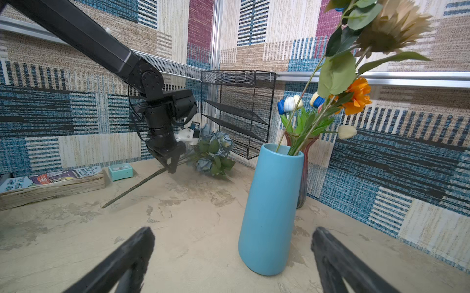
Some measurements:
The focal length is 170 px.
Which way, right or left, would the orange flower at [359, 88] travel in the picture if someone kicked it straight at the blue vase?
left
Should a gripper that must stay clear of the blue vase avoid moving left from the orange flower at [359, 88], as seen by the camera?
yes
